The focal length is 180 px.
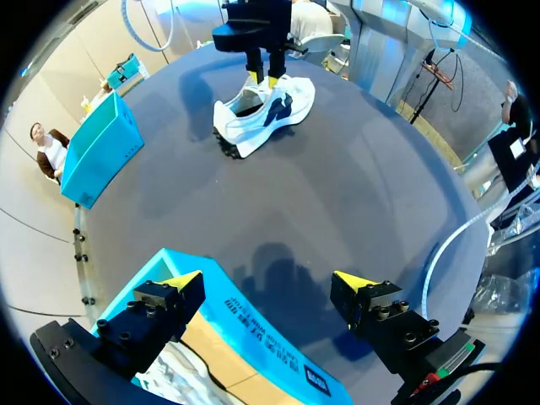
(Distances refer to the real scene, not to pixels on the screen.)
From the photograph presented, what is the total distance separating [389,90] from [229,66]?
2.455ft

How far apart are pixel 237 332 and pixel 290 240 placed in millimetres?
181

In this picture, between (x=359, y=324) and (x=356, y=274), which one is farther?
(x=356, y=274)

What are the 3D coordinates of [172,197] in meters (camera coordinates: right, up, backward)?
(-0.207, 0.021, -0.346)

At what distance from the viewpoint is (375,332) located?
5.0 cm

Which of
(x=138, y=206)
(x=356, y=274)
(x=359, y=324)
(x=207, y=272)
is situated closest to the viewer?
(x=359, y=324)

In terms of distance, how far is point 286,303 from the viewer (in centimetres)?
26.1

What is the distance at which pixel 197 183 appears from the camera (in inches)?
13.83

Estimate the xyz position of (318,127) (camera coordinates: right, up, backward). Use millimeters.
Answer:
(117, 184, -378)

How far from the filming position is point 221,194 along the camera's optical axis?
33.8cm

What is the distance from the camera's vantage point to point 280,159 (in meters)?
0.353

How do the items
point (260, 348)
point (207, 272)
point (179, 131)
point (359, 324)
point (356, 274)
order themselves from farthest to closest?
point (179, 131) > point (356, 274) > point (207, 272) > point (260, 348) > point (359, 324)

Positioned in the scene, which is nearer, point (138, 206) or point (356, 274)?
point (356, 274)

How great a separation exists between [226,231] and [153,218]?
0.595ft

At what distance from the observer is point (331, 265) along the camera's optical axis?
277 mm

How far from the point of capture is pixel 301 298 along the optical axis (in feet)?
0.861

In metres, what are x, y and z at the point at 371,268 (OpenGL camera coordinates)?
(0.184, -0.111, -0.266)

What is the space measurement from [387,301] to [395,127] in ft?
1.668

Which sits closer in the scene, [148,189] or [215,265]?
[215,265]

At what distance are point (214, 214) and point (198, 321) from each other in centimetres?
20.4

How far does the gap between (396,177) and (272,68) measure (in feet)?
1.098

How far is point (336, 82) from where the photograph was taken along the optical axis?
17.65 inches

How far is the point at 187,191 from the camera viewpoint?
0.346 m
